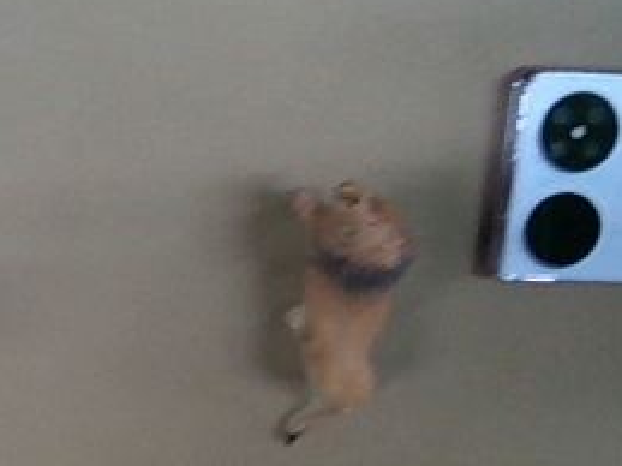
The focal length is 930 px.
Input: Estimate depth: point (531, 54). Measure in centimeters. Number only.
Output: 38.3
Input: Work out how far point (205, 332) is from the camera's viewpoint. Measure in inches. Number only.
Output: 15.5
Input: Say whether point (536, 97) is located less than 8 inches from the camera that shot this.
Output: No
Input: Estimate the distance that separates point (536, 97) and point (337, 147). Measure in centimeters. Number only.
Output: 7.7
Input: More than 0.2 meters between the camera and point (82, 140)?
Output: Yes
